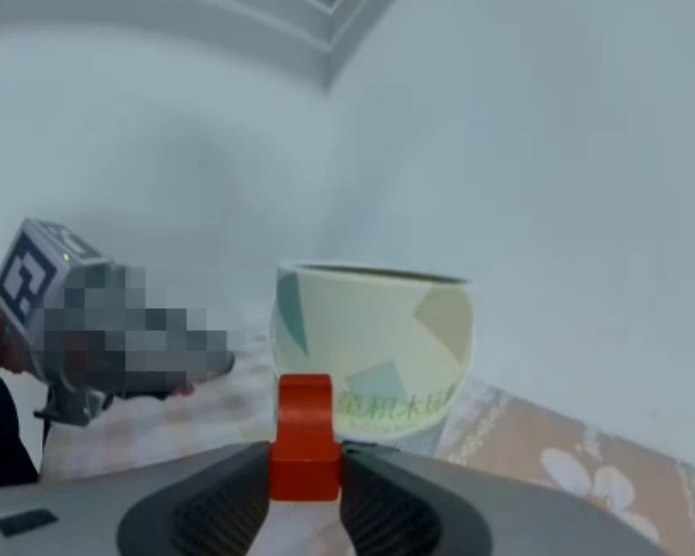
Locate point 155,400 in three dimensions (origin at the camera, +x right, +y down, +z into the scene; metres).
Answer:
(-0.248, 0.155, 0.249)

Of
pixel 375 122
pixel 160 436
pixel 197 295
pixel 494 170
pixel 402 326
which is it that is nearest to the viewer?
pixel 402 326

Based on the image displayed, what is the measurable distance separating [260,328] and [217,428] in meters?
0.368

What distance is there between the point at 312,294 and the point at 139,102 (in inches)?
24.64

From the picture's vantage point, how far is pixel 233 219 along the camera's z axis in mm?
580

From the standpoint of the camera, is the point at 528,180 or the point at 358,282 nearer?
the point at 358,282

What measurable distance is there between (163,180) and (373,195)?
480mm

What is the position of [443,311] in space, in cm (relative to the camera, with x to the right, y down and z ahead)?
(5.9, 1.9, 15.5)

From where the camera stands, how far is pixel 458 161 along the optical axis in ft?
1.565

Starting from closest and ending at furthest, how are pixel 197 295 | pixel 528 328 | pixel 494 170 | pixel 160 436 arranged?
pixel 160 436 < pixel 528 328 < pixel 494 170 < pixel 197 295

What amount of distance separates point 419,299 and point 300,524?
0.623ft

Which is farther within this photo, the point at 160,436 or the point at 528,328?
the point at 528,328

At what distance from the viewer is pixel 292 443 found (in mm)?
100

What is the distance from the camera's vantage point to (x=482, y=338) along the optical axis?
44.1 cm

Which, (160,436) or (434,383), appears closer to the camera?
(434,383)

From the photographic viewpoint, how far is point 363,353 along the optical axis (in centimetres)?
15.2

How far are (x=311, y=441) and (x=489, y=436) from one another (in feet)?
0.951

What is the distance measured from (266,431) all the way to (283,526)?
117 mm

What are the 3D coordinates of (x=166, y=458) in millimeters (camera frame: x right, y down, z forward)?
(-171, 172, 170)

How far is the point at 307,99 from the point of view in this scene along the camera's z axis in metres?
0.686

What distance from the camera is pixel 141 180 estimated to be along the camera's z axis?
1.409 ft

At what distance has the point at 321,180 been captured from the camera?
2.440ft

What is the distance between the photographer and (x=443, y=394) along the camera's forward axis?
6.70 inches
